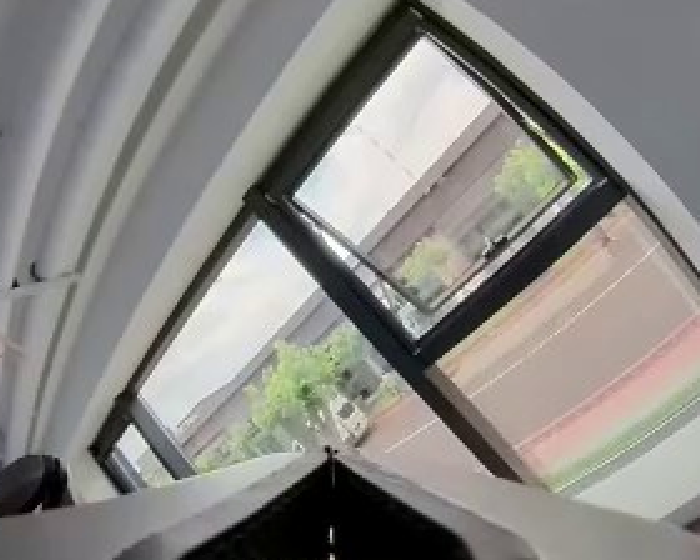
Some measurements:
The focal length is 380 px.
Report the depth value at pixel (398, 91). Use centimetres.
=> About 122.8 centimetres from the camera.
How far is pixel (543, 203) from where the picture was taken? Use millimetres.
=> Estimated at 1263 millimetres.
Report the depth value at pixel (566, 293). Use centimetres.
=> Looks like 115.6 centimetres.
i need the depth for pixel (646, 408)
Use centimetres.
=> That's 112.6 centimetres.
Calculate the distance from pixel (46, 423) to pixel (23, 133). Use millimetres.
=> About 2184 millimetres, straight-line.
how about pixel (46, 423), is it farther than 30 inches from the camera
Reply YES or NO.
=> YES
